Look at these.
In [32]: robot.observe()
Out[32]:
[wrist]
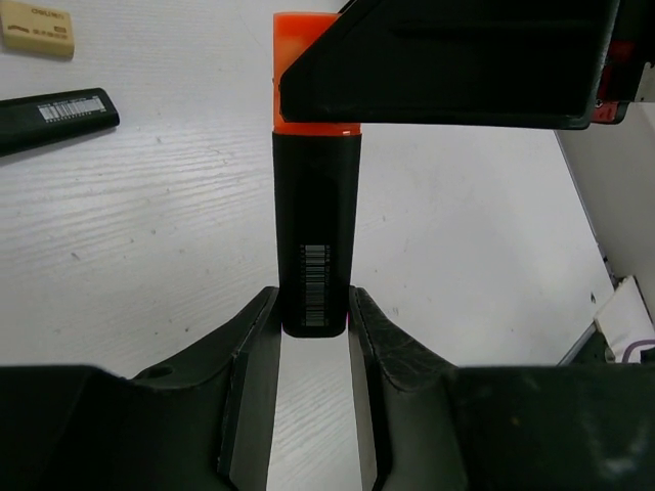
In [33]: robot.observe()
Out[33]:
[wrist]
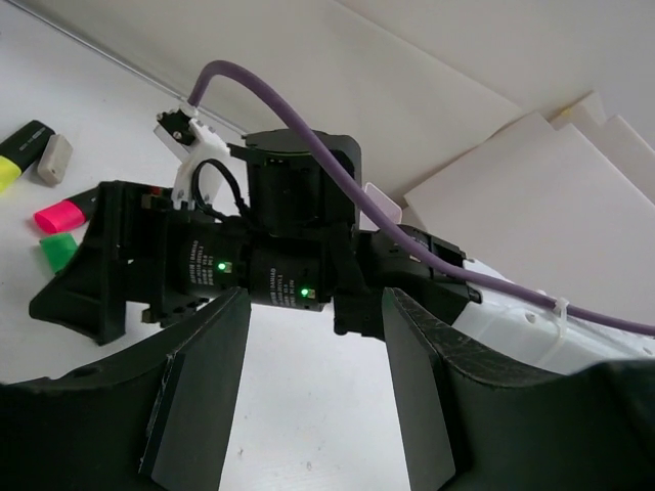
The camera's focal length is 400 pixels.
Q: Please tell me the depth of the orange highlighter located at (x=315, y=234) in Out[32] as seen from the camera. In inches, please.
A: 5 inches
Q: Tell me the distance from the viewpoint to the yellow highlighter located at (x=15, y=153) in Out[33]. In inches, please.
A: 14 inches
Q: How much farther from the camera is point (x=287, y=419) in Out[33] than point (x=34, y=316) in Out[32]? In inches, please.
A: 10 inches
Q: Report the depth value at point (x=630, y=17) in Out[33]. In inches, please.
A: 30 inches
